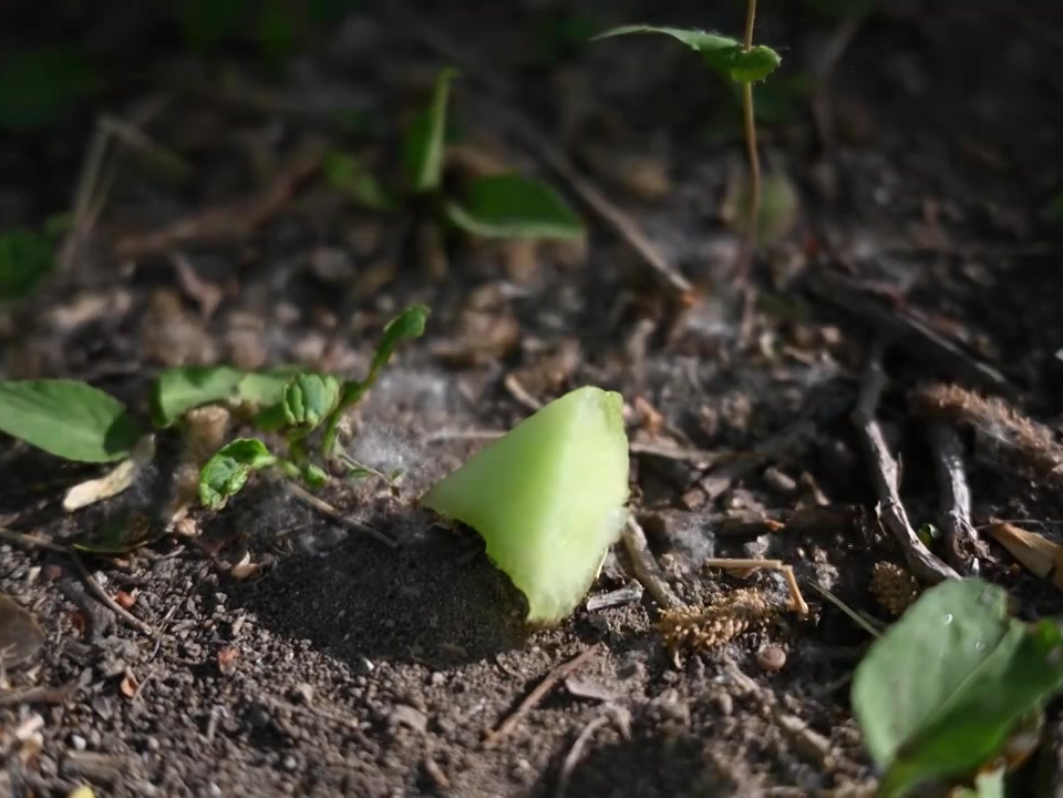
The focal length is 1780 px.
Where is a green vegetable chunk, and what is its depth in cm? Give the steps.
Pixel: (547, 498)
Opposite edges: (527, 620), (587, 387)
Size in pixels = √((587 − 527)² + (620 − 387)²) = 241 px
Real size ≈ 3.7 cm
Distance from the camera = focal length × real size ÷ size in pixels = 1780 × 3.7 ÷ 241 = 27.3 cm
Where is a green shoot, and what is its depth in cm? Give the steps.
Pixel: (380, 359)
Opposite edges: (320, 453), (420, 306)
Size in pixels = √((420 − 320)² + (453 − 306)²) = 178 px
Real size ≈ 2.9 cm
Distance from the camera = focal length × real size ÷ size in pixels = 1780 × 2.9 ÷ 178 = 29.0 cm
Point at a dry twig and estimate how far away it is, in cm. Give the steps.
Pixel: (890, 480)
Opposite edges: (870, 355), (927, 582)
Size in pixels = √((927 − 870)² + (582 − 355)²) = 234 px
Real size ≈ 3.8 cm
Distance from the camera = focal length × real size ÷ size in pixels = 1780 × 3.8 ÷ 234 = 28.9 cm
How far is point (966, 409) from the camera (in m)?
0.293
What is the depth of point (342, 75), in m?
0.375
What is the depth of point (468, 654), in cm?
27.1
